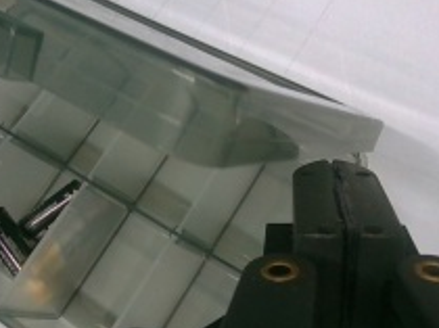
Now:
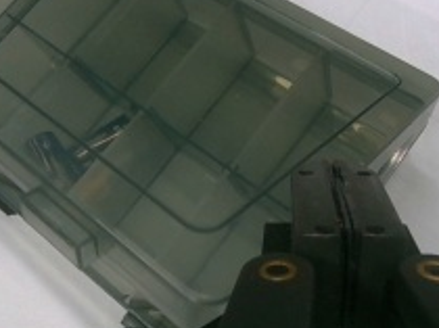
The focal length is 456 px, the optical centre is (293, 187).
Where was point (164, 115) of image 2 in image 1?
[109, 181]
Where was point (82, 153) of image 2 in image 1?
[35, 222]
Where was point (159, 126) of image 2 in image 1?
[106, 192]
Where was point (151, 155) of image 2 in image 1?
[102, 220]
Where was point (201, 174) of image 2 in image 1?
[156, 232]
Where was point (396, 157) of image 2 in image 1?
hidden
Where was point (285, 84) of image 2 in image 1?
hidden
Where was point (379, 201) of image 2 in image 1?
on the gripper
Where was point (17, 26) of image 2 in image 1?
out of view
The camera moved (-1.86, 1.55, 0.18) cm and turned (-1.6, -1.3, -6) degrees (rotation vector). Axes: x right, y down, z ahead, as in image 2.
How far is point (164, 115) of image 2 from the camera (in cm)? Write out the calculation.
Same point in image 1: (109, 181)
Lens distortion: small
With the camera's turn undone = (109, 181) rotated by (1.6, 1.3, 6) degrees = (123, 150)
Shift in x = 123 - 164 = -41 px
Pixels from centre = 123 - 293 = -170 px
Depth = (focal length · move right - pixels from centre · move ahead) / shift = (456 · (-1.86) - (-170) · 0.18) / (-41) = (-848.16 - (-30.6)) / (-41) = -817.56 / (-41) = 19.9 cm
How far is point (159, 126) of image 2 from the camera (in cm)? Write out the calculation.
Same point in image 1: (106, 192)
Lens distortion: small
With the camera's turn undone = (106, 192) rotated by (1.6, 1.3, 6) degrees = (119, 160)
Shift in x = 119 - 159 = -40 px
Pixels from centre = 119 - 293 = -174 px
Depth = (focal length · move right - pixels from centre · move ahead) / shift = (456 · (-1.86) - (-174) · 0.18) / (-40) = (-848.16 - (-31.32)) / (-40) = -816.84 / (-40) = 20.4 cm
